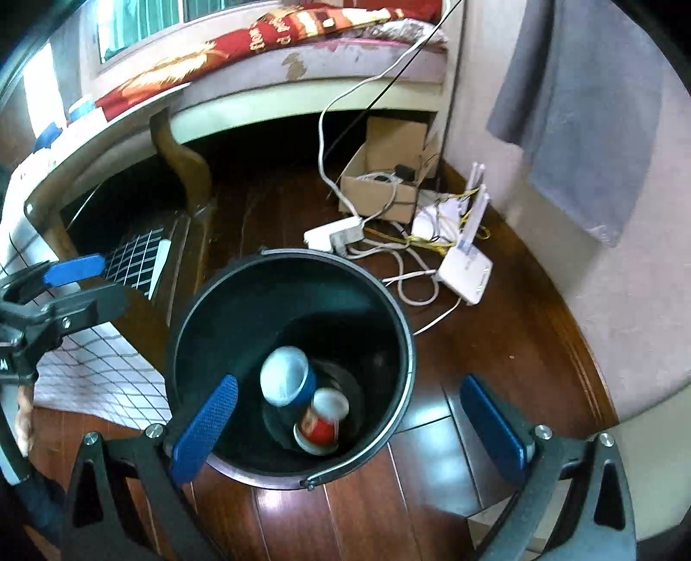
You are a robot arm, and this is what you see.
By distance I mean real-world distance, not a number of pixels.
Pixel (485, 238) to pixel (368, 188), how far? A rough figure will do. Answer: The distance is about 35 cm.
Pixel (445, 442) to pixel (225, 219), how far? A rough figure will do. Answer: The distance is about 81 cm.
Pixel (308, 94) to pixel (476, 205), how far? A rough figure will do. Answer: The distance is about 51 cm.
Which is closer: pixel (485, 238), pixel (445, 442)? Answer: Pixel (445, 442) is nearer.
